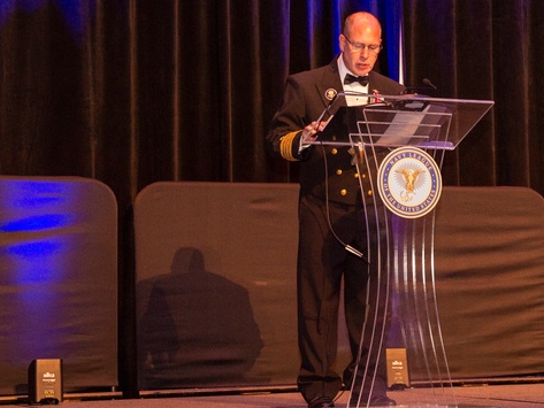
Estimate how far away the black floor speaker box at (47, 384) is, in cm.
555.9
